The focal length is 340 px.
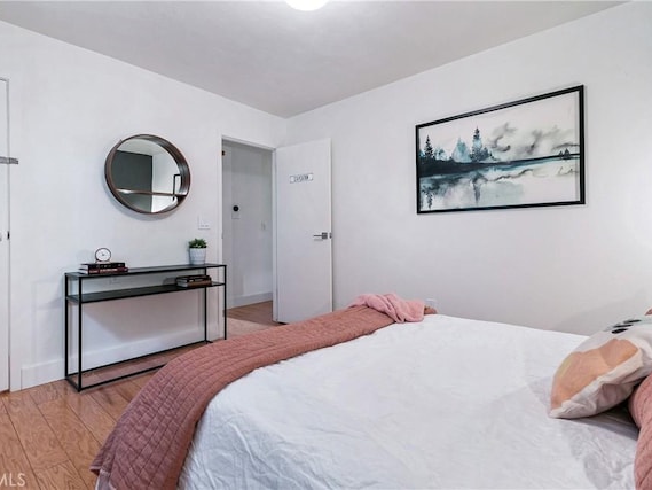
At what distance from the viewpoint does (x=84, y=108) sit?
256 cm

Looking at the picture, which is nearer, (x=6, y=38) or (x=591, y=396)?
(x=591, y=396)

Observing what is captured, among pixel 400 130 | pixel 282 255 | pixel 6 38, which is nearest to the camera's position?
pixel 6 38

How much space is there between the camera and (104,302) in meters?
2.67

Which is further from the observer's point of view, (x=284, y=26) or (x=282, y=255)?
(x=282, y=255)

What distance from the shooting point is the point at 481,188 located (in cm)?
270

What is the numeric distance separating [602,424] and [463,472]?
456 millimetres

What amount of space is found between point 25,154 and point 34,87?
47cm

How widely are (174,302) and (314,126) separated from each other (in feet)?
7.71

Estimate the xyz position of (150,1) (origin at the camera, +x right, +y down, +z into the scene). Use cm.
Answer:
(-105, -146, 203)

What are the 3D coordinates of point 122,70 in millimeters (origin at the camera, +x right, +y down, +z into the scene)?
(-1657, -1415, 2753)

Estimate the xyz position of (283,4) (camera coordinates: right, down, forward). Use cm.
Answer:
(-26, -146, 206)

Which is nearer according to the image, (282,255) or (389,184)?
(389,184)

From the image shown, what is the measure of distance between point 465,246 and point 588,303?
88cm

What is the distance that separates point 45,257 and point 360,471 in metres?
2.70

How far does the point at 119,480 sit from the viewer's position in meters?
1.06

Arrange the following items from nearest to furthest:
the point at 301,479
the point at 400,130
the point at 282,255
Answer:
the point at 301,479 < the point at 400,130 < the point at 282,255

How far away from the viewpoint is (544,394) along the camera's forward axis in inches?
39.5

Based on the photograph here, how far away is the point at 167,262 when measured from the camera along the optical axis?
3.05m

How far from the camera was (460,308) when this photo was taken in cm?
284

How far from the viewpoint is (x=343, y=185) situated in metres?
3.58

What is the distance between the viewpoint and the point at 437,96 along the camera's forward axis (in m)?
2.94

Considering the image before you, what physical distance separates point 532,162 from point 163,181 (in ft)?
9.75
